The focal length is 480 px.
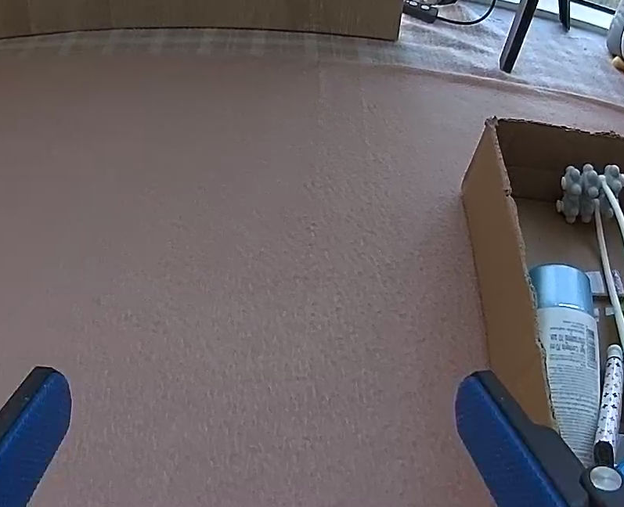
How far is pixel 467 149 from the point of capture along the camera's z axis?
0.343 metres

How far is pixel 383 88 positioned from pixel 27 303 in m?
0.307

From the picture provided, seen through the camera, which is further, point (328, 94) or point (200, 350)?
point (328, 94)

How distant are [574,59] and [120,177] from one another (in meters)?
0.488

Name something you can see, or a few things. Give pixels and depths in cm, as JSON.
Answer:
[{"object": "filled cardboard box", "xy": [489, 194], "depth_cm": 25.9}, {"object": "pink desk", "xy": [226, 241], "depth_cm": 27.9}]

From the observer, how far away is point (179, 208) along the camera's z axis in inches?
11.40

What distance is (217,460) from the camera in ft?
0.682

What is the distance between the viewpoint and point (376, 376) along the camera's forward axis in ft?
0.784

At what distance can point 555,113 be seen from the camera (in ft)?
1.254

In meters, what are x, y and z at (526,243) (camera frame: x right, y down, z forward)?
(0.139, -0.005, 0.291)

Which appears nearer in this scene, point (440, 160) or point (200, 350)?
point (200, 350)

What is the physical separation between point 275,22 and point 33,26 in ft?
0.840

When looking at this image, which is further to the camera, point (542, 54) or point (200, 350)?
point (542, 54)

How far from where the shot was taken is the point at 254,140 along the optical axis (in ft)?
1.077

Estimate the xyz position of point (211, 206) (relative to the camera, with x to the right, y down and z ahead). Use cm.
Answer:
(-6.2, -2.9, 29.3)

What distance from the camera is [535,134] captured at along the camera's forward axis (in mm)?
274

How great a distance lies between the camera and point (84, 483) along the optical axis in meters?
0.192

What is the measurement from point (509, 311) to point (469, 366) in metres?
0.041
